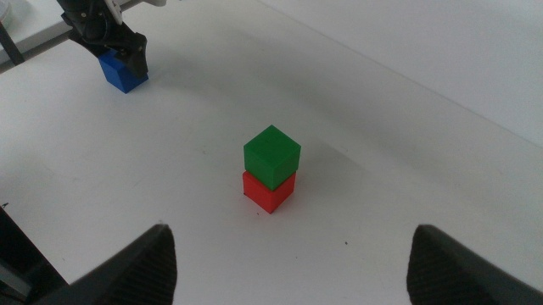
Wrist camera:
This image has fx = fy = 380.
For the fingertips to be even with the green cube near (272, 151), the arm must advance 32.5 centimeters.
